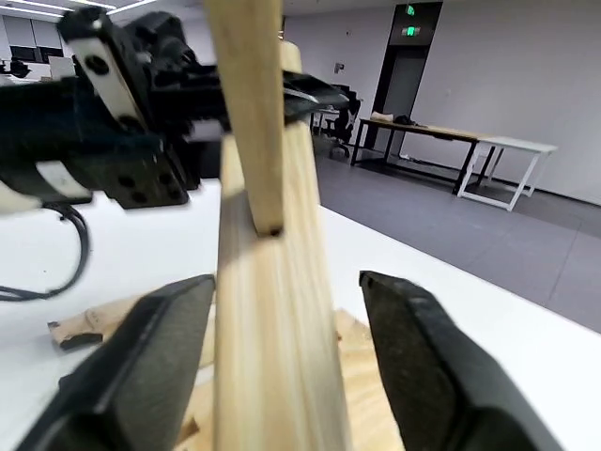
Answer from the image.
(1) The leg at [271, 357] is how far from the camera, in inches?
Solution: 3.4
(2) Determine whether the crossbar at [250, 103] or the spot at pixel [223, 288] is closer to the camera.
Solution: crossbar at [250, 103]
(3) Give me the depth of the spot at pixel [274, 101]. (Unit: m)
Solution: 0.064
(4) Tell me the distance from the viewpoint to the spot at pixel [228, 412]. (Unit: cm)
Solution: 8.0
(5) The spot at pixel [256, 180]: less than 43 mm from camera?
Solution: nope
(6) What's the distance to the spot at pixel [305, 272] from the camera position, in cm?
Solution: 10.1
